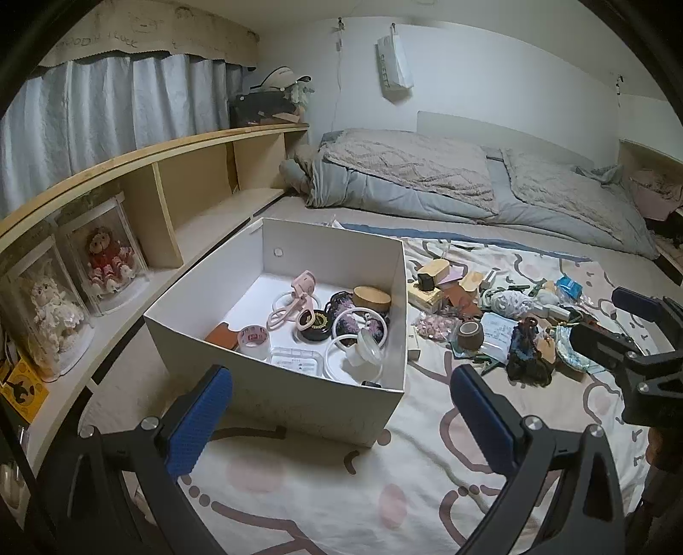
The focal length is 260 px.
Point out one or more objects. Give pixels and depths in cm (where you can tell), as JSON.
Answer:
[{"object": "tape roll", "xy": [254, 340]}, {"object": "round wooden lid", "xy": [372, 298], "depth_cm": 42.6}, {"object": "white open box", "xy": [397, 299]}, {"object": "clear case", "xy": [295, 357]}, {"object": "pink clip fan", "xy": [299, 290], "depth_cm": 41.4}]

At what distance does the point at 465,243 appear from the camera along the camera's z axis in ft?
2.009

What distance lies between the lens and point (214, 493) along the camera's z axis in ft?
0.573

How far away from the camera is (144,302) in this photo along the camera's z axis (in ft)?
1.340

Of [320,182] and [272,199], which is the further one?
[272,199]

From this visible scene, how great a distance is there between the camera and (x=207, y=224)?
730 millimetres

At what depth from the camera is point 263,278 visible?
0.486 meters

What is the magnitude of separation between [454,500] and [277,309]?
1.152 feet

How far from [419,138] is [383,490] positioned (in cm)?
121.3

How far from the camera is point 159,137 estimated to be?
60.0 centimetres

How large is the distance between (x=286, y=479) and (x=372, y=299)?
297 mm

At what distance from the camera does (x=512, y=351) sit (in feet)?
1.029

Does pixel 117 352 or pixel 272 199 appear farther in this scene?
pixel 272 199

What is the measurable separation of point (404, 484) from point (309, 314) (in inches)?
10.44

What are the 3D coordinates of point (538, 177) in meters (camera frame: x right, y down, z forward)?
(0.842, -0.489, 0.794)

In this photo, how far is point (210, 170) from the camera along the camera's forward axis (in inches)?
33.69

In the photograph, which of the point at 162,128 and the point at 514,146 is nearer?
the point at 162,128

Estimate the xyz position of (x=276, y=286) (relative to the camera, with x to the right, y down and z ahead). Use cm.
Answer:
(-11.6, -1.2, 47.4)
